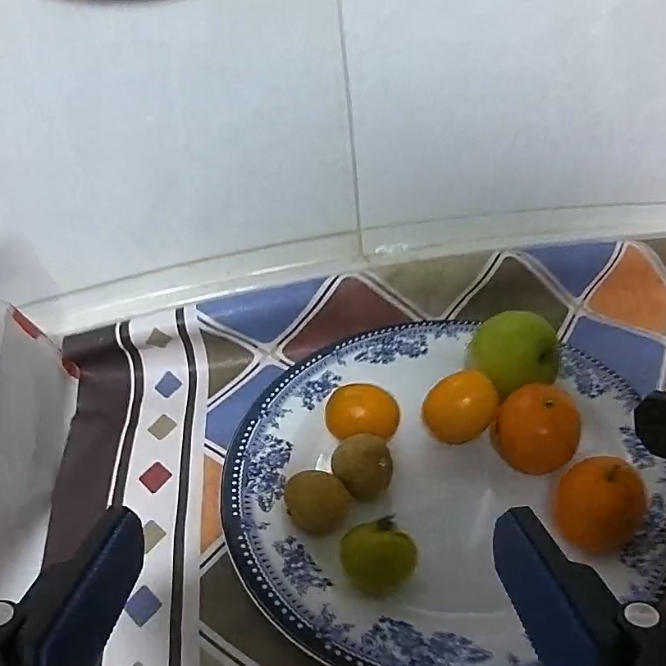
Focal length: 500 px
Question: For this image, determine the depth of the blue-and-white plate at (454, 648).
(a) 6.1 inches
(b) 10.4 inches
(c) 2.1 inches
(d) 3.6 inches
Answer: (a) 6.1 inches

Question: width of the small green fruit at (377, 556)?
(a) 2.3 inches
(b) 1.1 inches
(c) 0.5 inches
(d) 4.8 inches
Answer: (b) 1.1 inches

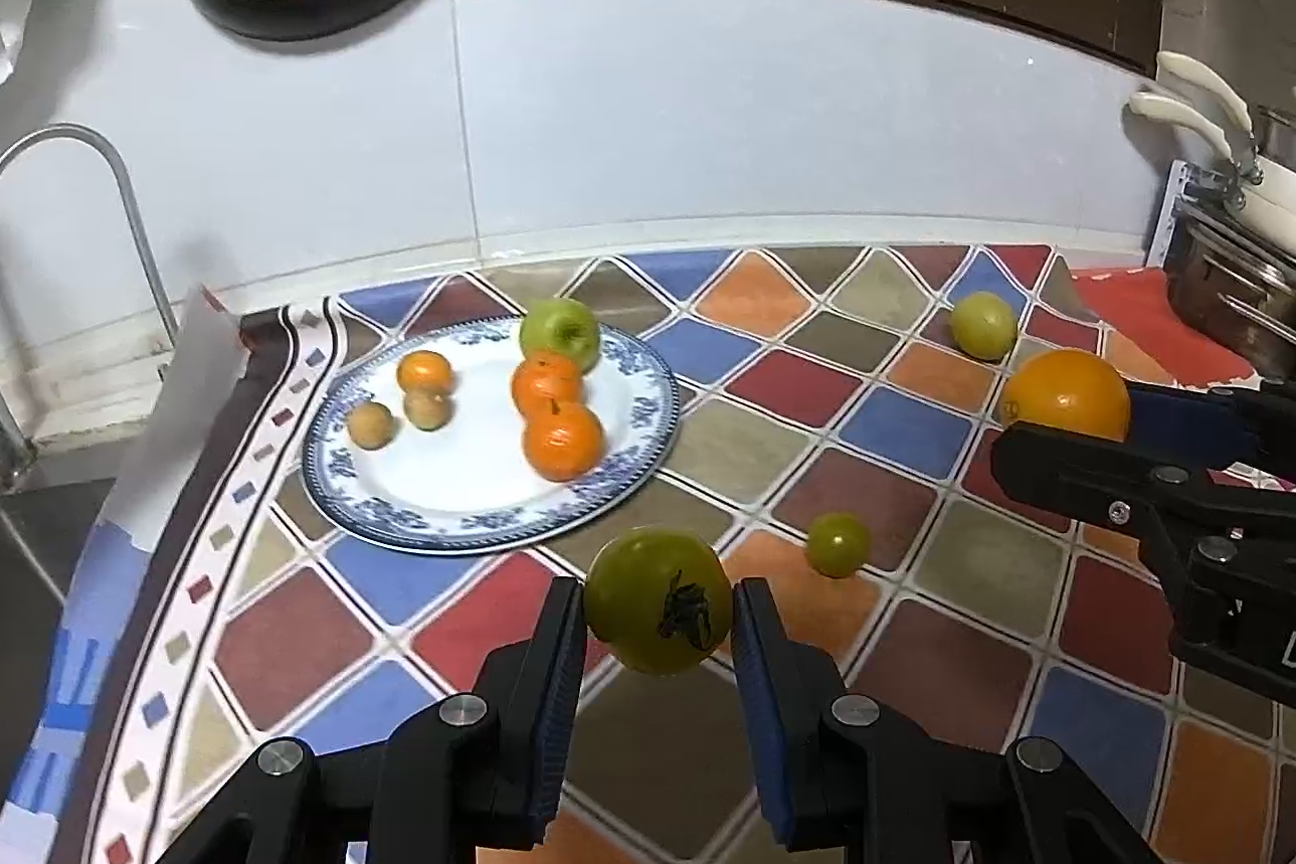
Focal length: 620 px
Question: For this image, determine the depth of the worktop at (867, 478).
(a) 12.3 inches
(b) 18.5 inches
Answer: (a) 12.3 inches

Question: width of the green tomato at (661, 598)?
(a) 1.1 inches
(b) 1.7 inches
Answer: (a) 1.1 inches

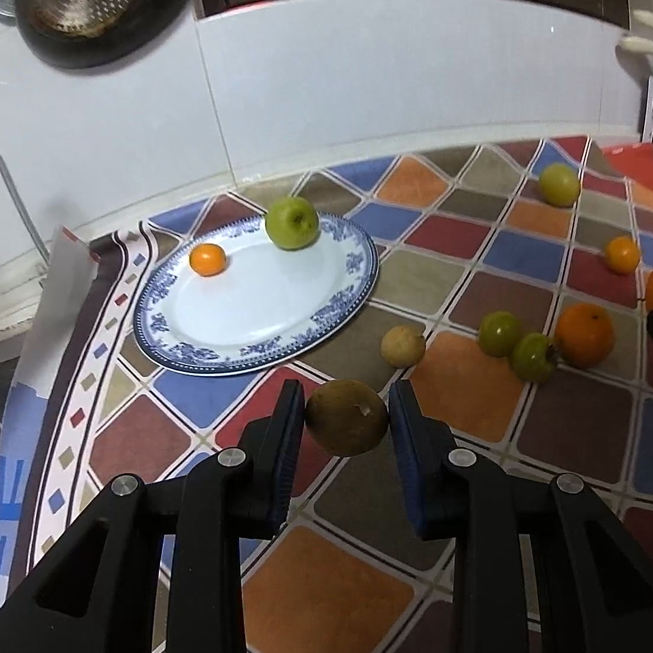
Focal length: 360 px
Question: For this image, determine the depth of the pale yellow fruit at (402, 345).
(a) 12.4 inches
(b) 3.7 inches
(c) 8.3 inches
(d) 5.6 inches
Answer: (c) 8.3 inches

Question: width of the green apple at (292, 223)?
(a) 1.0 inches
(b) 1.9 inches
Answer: (b) 1.9 inches

